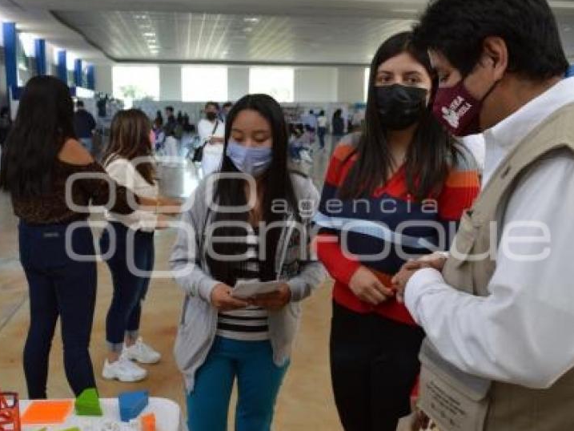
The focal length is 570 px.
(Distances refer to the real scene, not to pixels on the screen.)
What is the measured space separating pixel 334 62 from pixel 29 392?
2670 cm

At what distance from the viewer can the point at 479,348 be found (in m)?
0.82

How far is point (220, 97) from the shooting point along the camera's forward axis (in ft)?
104

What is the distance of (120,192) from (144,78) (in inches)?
1216

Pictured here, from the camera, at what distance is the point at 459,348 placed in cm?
85

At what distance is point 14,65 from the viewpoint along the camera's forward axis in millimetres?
14460

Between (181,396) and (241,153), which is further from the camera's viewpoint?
(181,396)

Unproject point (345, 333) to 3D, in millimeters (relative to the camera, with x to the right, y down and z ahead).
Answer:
(164, 331, 1600)

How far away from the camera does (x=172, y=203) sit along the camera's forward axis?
3126 mm

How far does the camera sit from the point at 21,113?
2125mm

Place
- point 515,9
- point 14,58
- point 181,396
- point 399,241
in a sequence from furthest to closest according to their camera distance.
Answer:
point 14,58 > point 181,396 > point 399,241 > point 515,9

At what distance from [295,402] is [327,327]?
100 centimetres

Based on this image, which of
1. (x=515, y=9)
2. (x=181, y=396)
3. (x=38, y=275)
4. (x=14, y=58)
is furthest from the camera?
(x=14, y=58)

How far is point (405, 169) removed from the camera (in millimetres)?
1542

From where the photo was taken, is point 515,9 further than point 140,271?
No

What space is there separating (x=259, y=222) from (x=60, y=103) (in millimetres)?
942

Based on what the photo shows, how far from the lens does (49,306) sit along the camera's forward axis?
7.48 feet

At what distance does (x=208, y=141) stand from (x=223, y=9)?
21.0ft

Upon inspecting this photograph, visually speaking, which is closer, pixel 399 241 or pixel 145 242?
pixel 399 241

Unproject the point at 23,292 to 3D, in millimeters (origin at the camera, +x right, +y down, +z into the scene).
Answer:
(-1974, 579, 4304)

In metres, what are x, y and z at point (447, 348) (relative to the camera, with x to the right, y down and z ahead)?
(0.25, 0.20, 0.88)

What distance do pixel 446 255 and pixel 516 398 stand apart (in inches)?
13.2

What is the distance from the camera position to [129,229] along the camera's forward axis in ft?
9.52
